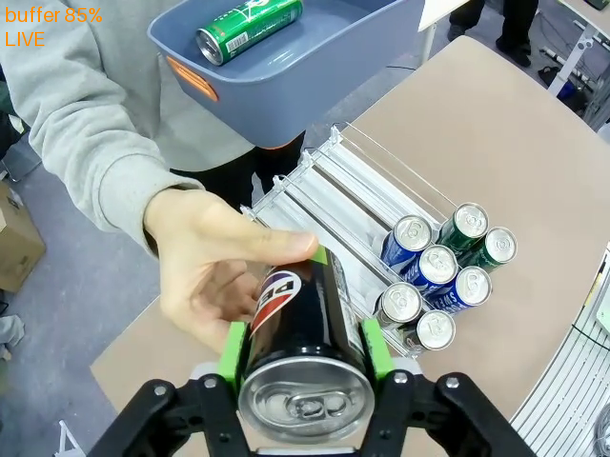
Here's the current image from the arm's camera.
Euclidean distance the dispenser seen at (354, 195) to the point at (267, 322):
49.3 cm
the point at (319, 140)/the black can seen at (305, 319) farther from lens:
the point at (319, 140)
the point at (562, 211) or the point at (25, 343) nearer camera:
the point at (562, 211)
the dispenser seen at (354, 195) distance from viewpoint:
60.1 cm
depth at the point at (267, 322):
12.8 cm
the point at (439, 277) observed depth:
40.7 cm
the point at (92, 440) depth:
121.9 cm
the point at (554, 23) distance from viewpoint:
208.4 cm
